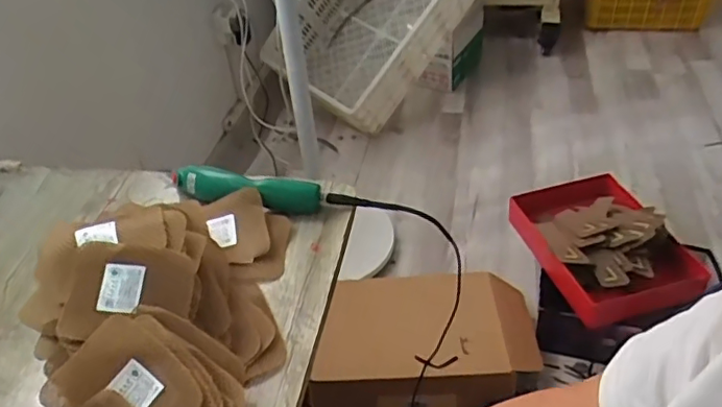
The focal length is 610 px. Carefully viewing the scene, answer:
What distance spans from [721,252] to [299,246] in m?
1.254

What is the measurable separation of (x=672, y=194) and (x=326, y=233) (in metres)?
1.234

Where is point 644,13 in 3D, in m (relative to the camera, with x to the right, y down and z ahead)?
(1.097, -0.737, 2.347)

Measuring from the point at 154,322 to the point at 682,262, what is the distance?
99.4cm

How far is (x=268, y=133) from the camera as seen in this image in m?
1.804

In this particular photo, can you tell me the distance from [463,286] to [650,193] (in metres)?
0.708

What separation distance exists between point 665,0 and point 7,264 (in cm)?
241.2

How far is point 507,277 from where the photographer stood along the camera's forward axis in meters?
1.496

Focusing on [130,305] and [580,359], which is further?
[580,359]

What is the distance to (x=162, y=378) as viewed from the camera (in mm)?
537

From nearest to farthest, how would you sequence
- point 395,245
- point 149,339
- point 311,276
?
1. point 149,339
2. point 311,276
3. point 395,245

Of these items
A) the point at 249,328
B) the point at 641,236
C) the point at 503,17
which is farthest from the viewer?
the point at 503,17

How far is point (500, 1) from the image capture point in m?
2.206

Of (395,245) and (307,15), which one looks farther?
(307,15)

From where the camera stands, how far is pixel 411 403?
110.1cm

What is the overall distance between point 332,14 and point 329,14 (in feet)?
0.049

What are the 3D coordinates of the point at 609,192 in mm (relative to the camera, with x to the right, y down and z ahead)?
(536, -24, 1306)

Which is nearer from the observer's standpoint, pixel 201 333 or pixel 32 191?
pixel 201 333

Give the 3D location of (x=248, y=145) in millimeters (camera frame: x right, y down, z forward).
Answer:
(-351, -181, 1896)

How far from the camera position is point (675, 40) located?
2343 millimetres

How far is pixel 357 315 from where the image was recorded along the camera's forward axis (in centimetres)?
127.6

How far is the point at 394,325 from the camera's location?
4.156 feet

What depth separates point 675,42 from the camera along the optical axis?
233.2cm
